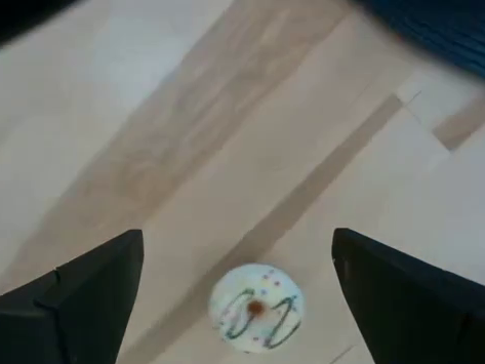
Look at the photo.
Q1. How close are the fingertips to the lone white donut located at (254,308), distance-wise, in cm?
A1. about 8.9 centimeters

